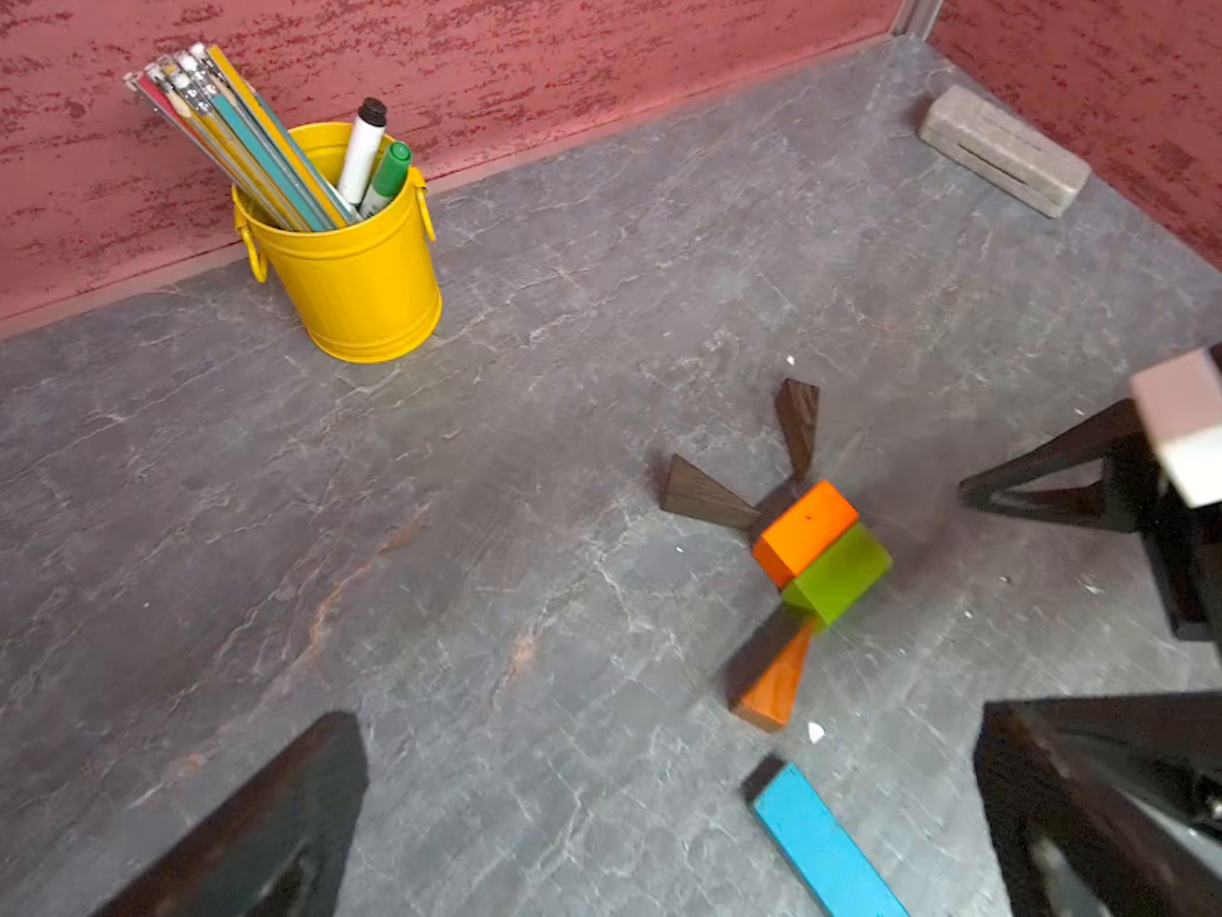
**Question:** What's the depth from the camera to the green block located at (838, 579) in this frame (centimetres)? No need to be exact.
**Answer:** 37 centimetres.

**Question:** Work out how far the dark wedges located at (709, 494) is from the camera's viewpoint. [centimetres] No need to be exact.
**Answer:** 39 centimetres.

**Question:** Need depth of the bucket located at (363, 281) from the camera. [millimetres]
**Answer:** 383 millimetres.

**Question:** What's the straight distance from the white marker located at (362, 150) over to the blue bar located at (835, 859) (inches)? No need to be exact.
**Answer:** 18 inches.

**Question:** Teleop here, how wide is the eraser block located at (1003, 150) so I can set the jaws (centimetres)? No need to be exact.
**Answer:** 7 centimetres.

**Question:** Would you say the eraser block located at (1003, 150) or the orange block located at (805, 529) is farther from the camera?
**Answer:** The eraser block.

